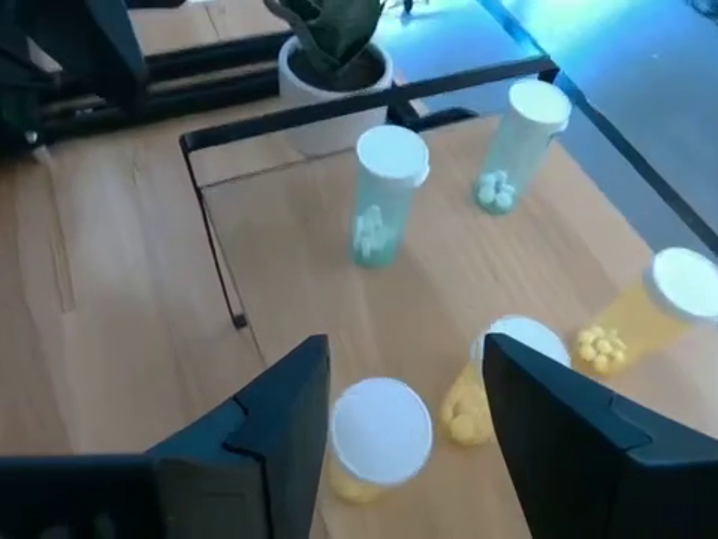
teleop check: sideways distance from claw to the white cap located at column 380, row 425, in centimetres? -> Left: 0.7 cm.
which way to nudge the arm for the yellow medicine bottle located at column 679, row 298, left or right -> Right.
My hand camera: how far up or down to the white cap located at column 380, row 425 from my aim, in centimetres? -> Down: 2.5 cm.
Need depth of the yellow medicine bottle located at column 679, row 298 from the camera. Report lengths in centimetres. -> Approx. 15.4 cm.
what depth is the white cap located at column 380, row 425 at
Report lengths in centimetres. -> Approx. 12.4 cm.
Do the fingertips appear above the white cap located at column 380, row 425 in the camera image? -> Yes.
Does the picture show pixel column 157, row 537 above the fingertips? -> No.
